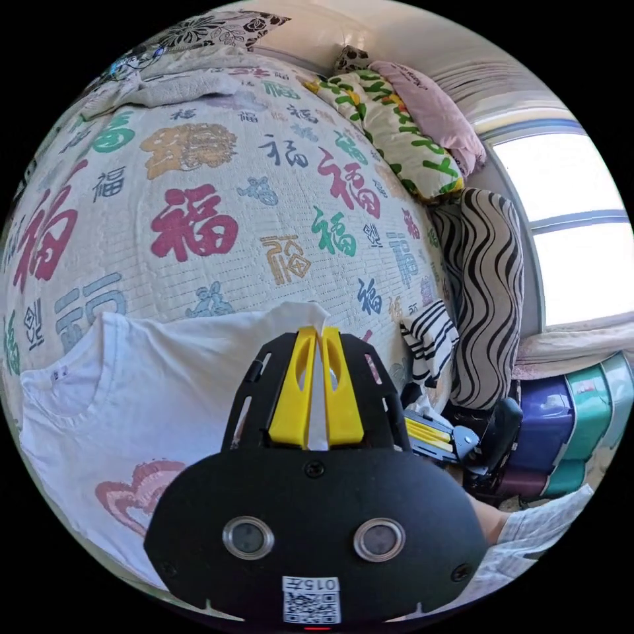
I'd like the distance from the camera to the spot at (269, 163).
266 millimeters

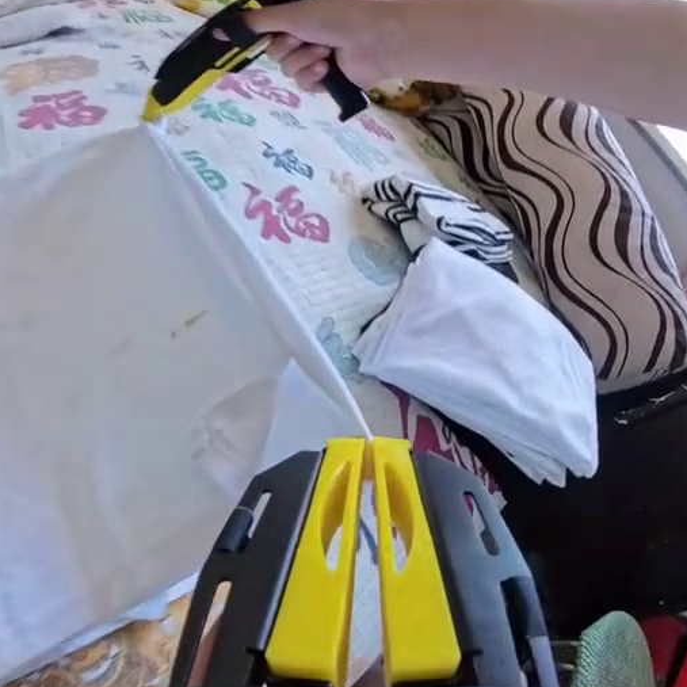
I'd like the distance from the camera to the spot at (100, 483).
204 millimeters

